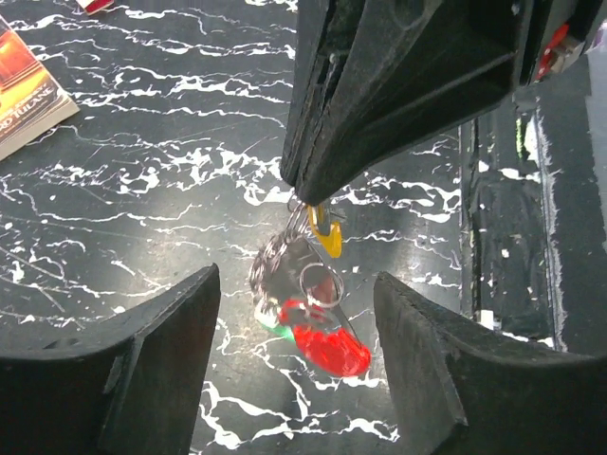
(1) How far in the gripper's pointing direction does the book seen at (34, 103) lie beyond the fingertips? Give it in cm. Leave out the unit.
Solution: 27.9
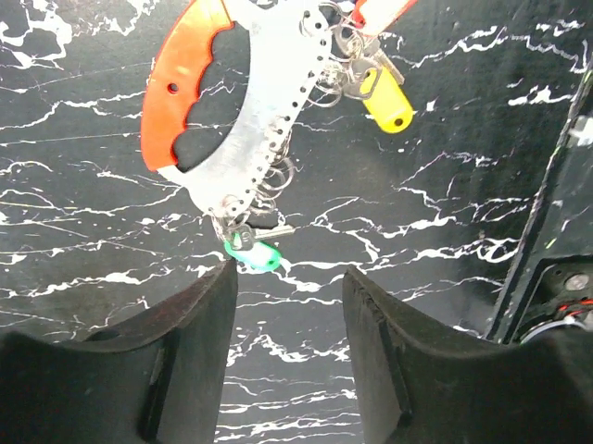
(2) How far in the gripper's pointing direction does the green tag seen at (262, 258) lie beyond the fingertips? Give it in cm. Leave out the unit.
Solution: 8.9
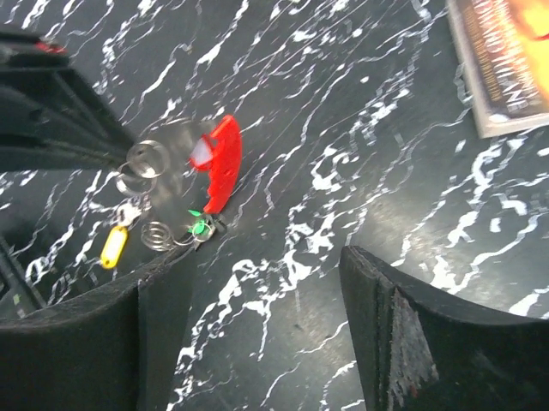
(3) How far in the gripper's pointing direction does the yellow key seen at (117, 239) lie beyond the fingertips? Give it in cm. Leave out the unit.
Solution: 12.7
